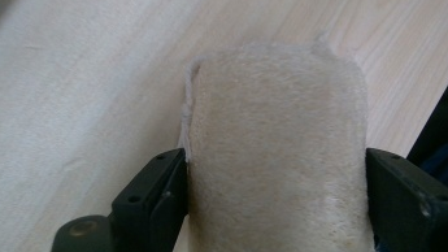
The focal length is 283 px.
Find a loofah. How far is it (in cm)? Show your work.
Location: (278, 169)
Edge pixels: (189, 180), (364, 171)
Size in the image = sqrt((364 - 189)^2 + (180 - 171)^2) = 175 px
Actual size: about 5.4 cm
Distance from the camera = focal length * actual size / size in the image = 283 * 5.4 / 175 = 8.7 cm
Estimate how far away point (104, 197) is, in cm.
11.4
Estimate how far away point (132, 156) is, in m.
0.12
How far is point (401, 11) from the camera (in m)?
0.15
